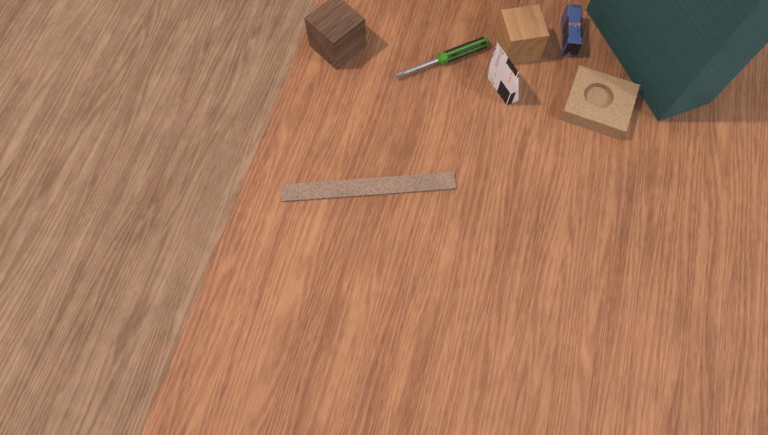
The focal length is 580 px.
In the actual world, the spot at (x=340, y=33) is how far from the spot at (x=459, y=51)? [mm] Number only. 134
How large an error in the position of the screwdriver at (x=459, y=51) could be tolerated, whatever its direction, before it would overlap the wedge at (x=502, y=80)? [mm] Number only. 30
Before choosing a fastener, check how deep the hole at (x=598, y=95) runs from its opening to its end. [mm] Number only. 7
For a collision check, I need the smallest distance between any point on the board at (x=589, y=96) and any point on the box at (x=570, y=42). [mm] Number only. 22
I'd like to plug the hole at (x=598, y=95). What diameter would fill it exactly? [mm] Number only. 31
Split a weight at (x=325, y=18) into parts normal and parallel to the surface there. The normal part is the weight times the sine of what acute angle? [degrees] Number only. 90
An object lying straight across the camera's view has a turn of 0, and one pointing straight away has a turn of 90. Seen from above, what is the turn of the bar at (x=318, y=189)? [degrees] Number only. 5
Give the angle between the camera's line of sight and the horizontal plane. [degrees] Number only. 68
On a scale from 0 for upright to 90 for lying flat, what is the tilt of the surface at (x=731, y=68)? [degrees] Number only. 0
